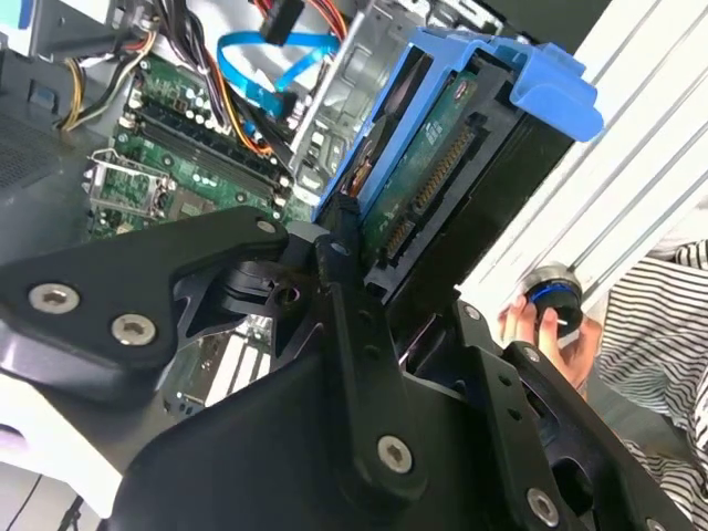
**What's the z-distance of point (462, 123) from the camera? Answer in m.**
about 0.104 m

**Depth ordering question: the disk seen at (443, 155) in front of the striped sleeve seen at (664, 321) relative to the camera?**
yes

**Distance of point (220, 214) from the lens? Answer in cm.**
about 10.5 cm

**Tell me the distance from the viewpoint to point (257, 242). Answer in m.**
about 0.105 m

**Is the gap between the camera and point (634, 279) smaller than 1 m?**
yes

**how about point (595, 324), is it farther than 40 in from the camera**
no

